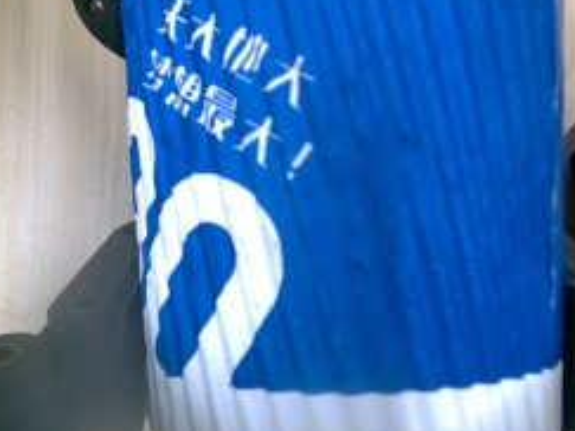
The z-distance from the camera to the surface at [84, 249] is 18.1 cm.
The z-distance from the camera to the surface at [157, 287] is 6.2 cm.
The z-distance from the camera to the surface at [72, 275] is 17.8 cm.
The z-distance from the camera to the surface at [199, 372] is 6.0 cm.
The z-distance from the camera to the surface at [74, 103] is 20.0 cm.
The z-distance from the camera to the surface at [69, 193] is 18.8 cm.
